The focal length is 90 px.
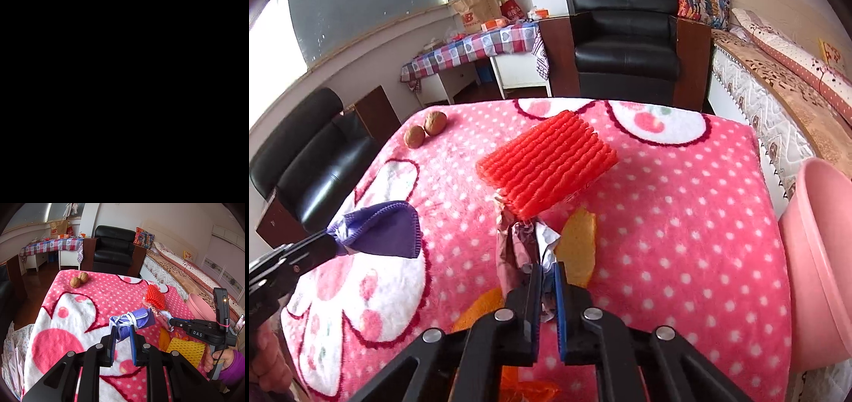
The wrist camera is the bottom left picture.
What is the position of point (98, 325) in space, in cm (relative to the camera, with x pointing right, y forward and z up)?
(-5.1, 19.1, -4.6)

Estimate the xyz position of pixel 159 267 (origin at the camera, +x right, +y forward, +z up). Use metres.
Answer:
(0.422, 0.973, 0.423)

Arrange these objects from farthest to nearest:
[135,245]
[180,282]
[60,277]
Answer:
[135,245] → [180,282] → [60,277]

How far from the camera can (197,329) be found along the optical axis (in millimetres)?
124

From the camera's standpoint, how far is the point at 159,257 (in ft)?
3.67

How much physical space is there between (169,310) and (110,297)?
0.665 ft

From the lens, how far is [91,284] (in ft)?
0.95

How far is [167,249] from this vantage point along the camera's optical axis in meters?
1.34

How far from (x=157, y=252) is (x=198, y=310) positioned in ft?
4.70

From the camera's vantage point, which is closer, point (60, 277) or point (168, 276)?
point (60, 277)

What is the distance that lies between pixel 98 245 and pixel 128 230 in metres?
0.74

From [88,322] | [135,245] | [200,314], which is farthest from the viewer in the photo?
[135,245]

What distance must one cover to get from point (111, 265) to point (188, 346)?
134.0cm

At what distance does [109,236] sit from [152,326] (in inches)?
68.98

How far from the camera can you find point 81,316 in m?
0.20

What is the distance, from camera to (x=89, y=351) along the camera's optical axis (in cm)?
6.6

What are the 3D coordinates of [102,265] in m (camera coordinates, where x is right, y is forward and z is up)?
(-0.291, 1.262, 0.555)

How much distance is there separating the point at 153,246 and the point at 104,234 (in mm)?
948

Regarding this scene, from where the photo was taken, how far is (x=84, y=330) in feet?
0.57

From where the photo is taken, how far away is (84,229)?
127.5 centimetres

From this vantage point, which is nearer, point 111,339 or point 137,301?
point 111,339

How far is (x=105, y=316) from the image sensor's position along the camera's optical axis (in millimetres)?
215

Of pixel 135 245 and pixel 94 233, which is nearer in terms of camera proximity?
pixel 135 245
